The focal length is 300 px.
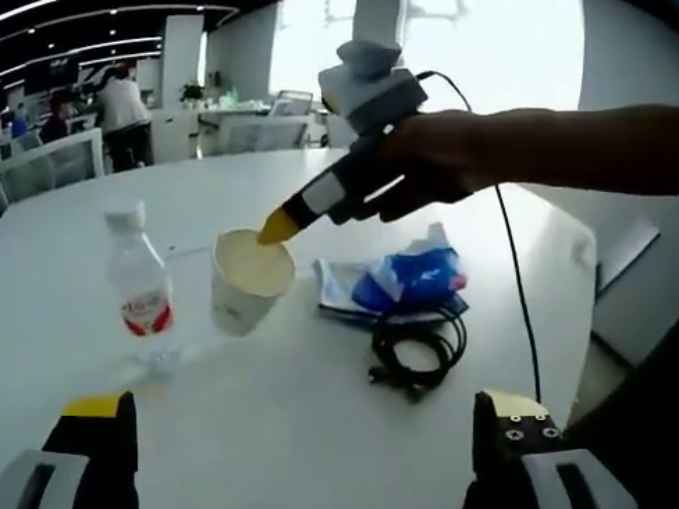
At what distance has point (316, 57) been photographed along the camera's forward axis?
10.524ft

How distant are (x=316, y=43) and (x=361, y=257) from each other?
12.456 feet

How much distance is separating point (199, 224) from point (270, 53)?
4.472 metres

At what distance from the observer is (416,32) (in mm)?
2130

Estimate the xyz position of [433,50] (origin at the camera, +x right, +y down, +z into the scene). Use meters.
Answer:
(0.873, -1.817, 2.093)

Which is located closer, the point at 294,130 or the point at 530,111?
the point at 530,111

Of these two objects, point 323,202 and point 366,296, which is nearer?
point 323,202

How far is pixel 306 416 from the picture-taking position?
0.259m

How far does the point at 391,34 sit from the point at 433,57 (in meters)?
0.524

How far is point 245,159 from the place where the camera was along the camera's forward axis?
0.906 m

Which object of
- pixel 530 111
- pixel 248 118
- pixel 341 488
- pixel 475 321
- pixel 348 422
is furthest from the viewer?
pixel 248 118

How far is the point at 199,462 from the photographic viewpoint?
197 mm

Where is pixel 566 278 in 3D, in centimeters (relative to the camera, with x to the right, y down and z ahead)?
(51.8, 5.3, 52.3)

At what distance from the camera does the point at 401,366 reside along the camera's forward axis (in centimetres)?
30.9

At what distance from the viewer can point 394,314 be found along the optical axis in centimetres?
38.0

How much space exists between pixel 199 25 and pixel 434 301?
5.577m

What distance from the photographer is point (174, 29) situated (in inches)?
127.44

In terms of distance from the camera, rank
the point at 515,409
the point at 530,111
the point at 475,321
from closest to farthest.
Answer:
the point at 515,409 < the point at 530,111 < the point at 475,321

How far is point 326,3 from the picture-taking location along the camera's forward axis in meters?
2.743

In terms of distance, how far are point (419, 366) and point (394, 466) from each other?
0.126m

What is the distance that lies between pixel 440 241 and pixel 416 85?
0.280 meters

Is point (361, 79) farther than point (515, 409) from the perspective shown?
Yes

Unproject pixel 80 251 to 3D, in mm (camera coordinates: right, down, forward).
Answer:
(-512, -8, 419)
